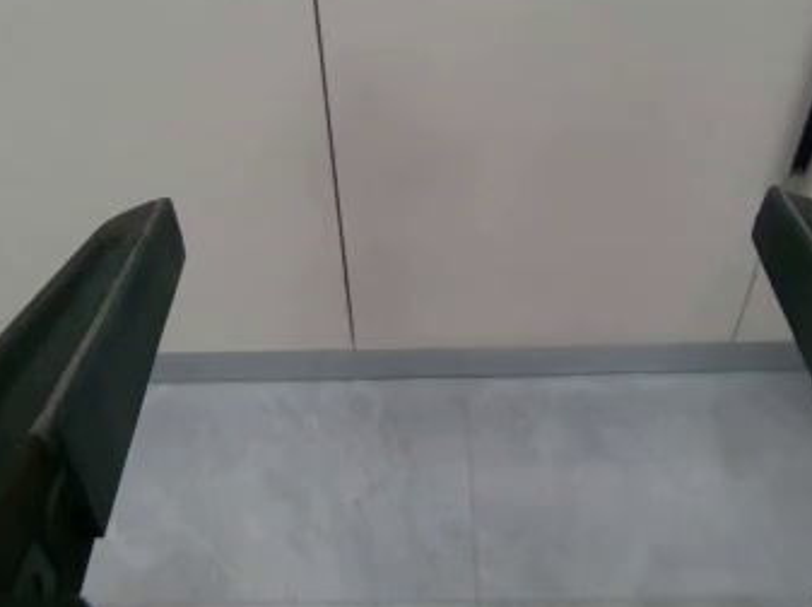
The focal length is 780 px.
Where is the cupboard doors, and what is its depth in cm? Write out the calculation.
Pixel: (442, 30)
Opposite edges: (328, 79), (810, 79)
Apparent span = 810 - 328 = 482 px
True span: about 40.7 cm
Distance from the camera = focal length * true span / apparent span = 780 * 40.7 / 482 = 65.9 cm
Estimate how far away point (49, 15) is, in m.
0.603
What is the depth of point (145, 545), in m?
0.801
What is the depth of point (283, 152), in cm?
69.5
